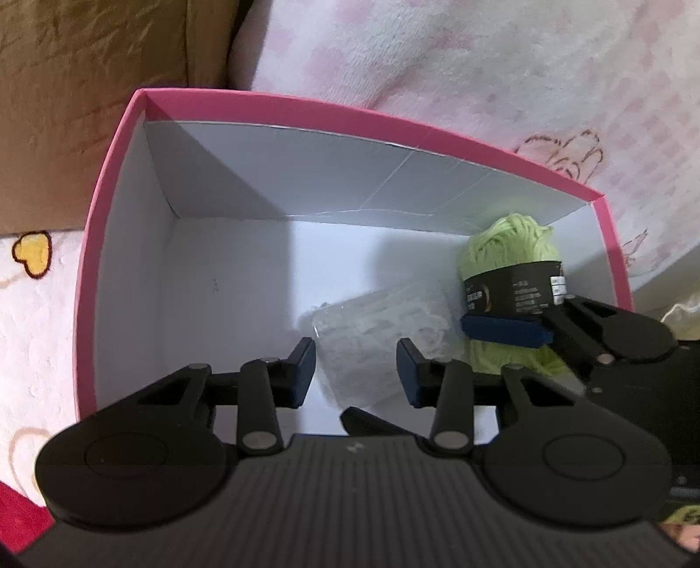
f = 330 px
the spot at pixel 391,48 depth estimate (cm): 10.5
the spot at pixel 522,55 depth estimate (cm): 10.5
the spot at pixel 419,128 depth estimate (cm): 12.5
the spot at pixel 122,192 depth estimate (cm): 8.8
